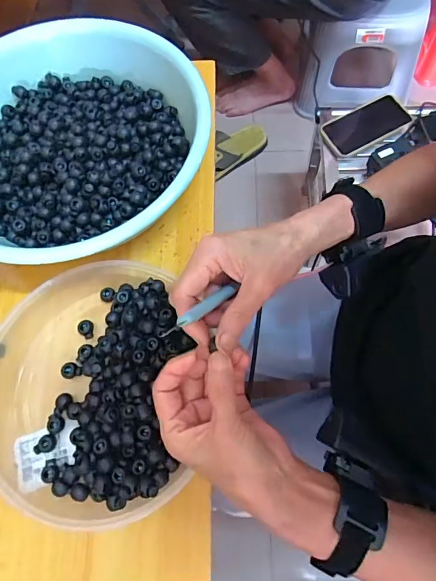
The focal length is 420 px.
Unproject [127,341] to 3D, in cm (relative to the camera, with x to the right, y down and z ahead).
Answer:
(-8.7, 4.7, 43.4)

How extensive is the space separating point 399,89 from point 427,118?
38.0 cm

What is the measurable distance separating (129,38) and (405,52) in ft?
2.37

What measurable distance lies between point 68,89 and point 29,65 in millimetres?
50

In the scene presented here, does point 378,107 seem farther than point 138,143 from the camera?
Yes

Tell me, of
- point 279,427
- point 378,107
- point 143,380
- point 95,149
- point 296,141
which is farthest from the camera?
point 296,141

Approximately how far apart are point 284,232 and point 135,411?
0.724 ft

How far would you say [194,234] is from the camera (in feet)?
1.61

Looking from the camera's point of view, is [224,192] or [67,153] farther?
[224,192]

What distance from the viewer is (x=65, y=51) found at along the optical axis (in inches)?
19.68

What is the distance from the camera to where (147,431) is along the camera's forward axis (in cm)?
40.9

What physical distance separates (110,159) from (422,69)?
3.381 feet

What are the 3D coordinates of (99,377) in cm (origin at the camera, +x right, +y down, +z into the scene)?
(-11.3, 8.1, 43.9)

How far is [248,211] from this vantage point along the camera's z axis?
1043mm

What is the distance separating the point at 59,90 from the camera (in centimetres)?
52.0

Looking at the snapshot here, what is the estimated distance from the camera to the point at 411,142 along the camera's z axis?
700 millimetres

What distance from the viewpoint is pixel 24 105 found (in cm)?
50.9

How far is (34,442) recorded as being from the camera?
0.43m

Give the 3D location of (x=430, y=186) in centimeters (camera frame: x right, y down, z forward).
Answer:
(19.6, -9.6, 36.7)

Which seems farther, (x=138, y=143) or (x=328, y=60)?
(x=328, y=60)

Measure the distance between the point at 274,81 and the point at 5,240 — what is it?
2.744 ft

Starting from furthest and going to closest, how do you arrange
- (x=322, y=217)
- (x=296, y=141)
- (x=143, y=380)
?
(x=296, y=141)
(x=143, y=380)
(x=322, y=217)

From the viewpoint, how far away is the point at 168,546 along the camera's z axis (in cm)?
41.9
